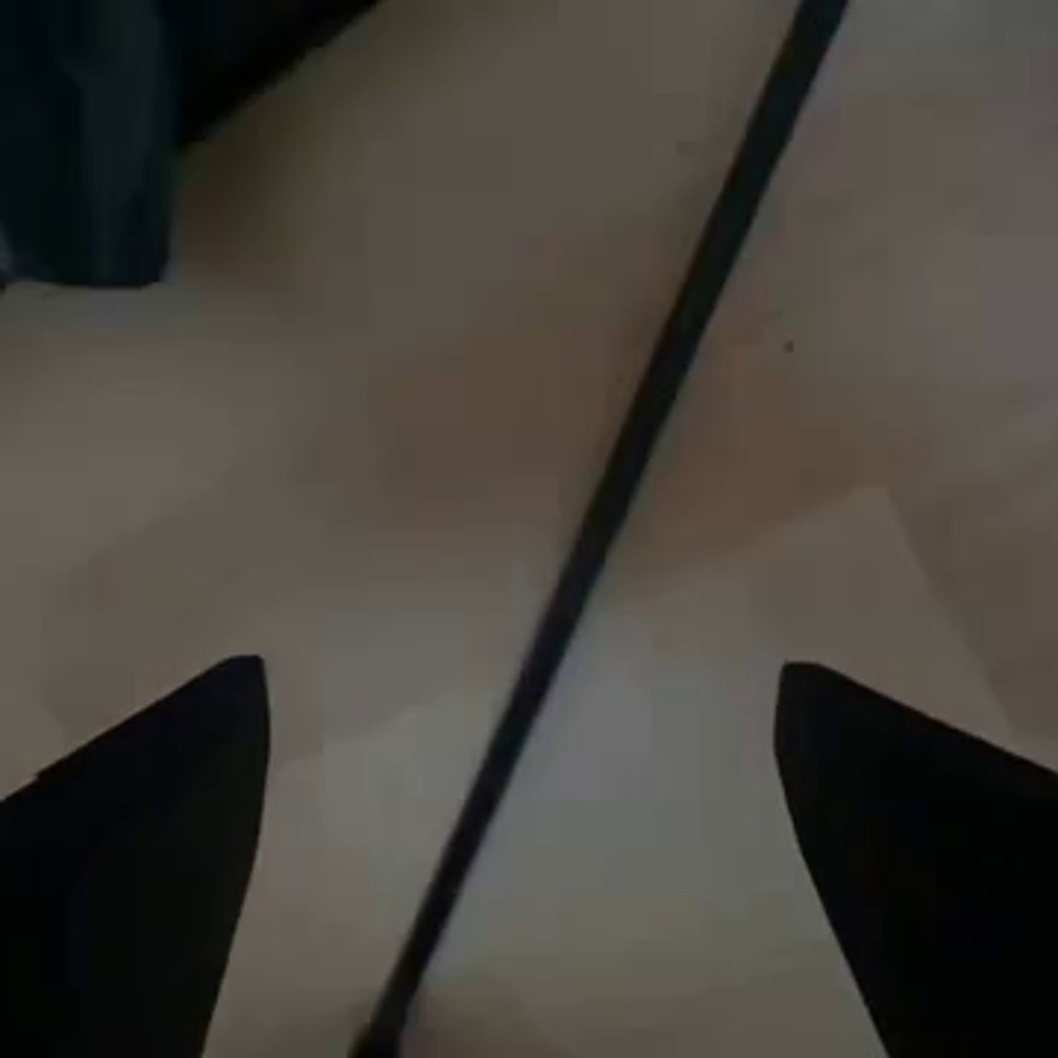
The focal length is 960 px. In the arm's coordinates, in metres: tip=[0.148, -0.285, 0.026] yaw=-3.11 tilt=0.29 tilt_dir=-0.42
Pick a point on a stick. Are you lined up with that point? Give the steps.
Stick: pixel (609, 504)
Spot straight below the gripper: (553, 613)
Gap right in the image ~ 0.008 m
Gap up in the image ~ 0.017 m
Image right, in the arm's axes = (cos(yaw), sin(yaw)) = (cos(-3.11), sin(-3.11)) = (-1.000, -0.032)
Image up, in the arm's axes = (-sin(yaw), cos(yaw)) = (0.032, -1.000)
Move = gap right * image right + gap up * image up = 0.008 * (-1.000, -0.032) + 0.017 * (0.032, -1.000) = (-0.007, -0.017) m
Target = tip + move = (0.148, -0.285) + (-0.007, -0.017) = (0.141, -0.302) m
Length of the move = sqrt((-0.007)**2 + (-0.017)**2) = 0.018 m
Lined up (within 0.02 m)? 0.018 < 0.02, so yes
